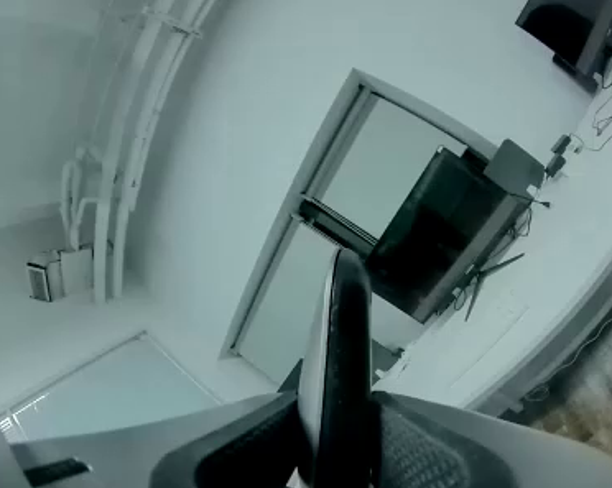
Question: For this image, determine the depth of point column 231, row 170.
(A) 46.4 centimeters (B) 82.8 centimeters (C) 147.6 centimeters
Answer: C

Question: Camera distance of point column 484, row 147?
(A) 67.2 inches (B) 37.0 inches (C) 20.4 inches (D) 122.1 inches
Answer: B

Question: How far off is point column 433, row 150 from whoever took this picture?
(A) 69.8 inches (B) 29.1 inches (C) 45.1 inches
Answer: C

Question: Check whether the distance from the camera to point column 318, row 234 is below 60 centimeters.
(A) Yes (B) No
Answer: B

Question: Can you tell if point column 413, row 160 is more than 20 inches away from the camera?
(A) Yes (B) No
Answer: A

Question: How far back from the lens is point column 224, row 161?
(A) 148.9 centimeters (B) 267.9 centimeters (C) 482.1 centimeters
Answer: A

